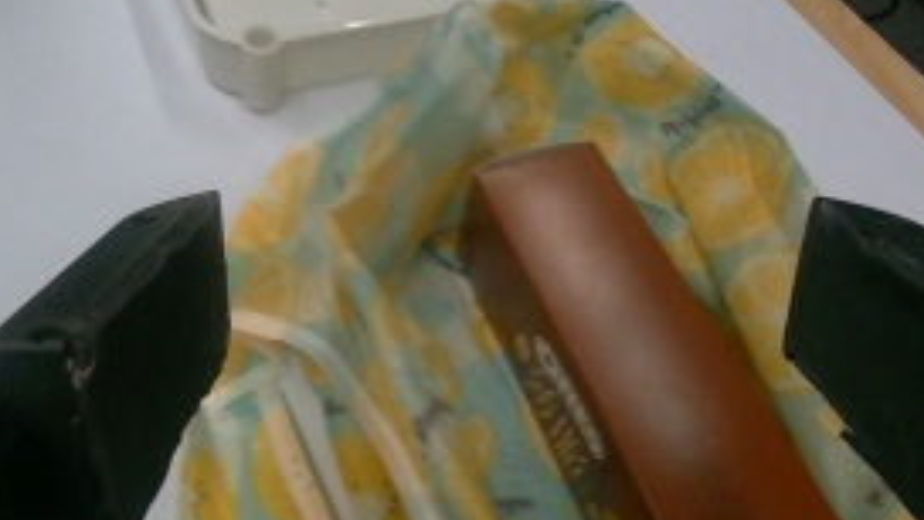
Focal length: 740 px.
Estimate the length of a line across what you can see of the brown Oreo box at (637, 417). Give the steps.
True span ≈ 6.7 cm
Edges: (559, 465), (739, 355)
Apparent span = √((739 − 559)² + (465 − 355)²) = 211 px
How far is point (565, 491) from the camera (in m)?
0.244
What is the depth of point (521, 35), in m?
0.289
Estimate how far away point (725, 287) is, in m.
0.259
